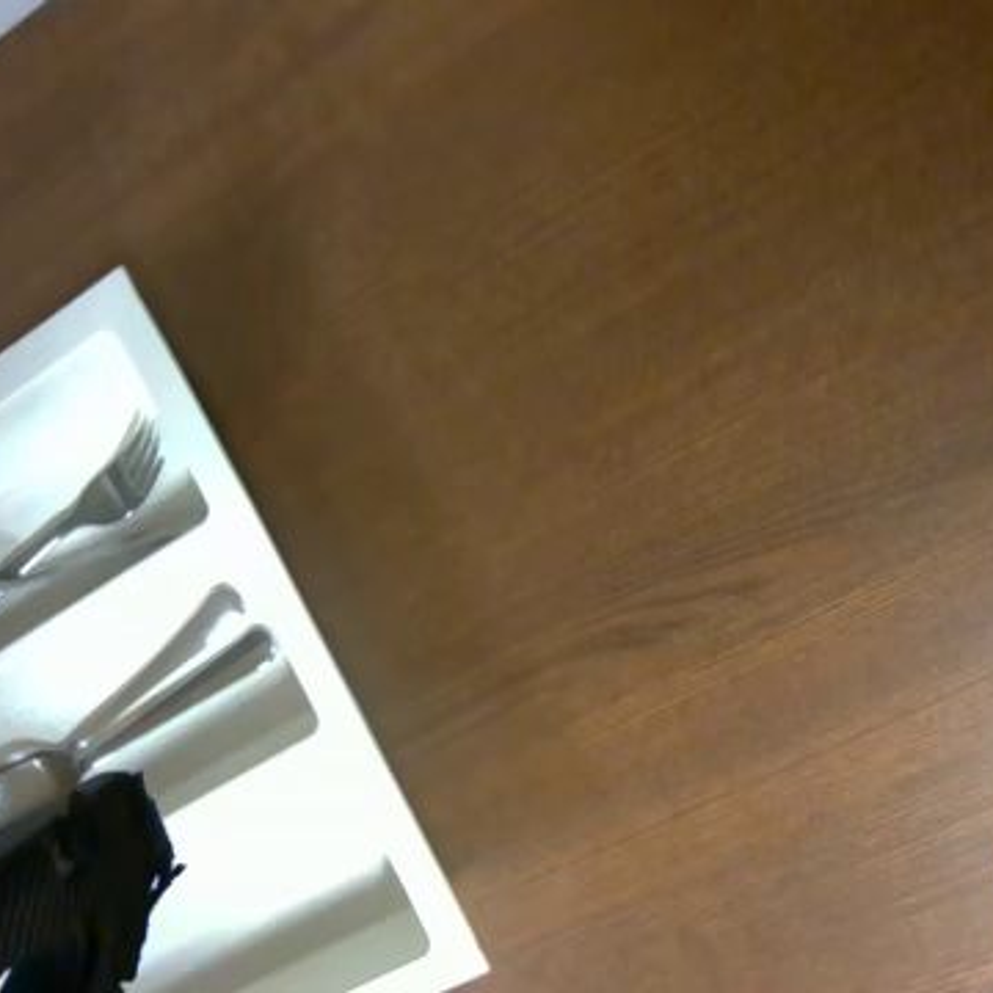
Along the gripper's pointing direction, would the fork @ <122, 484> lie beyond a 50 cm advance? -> Nope.
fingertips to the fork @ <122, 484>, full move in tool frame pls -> Using the gripper's own axes, the move from the fingertips to the fork @ <122, 484> is 22.3 cm to the left, 10.5 cm down and 32.3 cm forward.
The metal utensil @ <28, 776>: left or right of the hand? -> Left, I think.
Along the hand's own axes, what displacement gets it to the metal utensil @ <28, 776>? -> Move 27.2 cm to the left, 23.7 cm down and 26.6 cm forward.
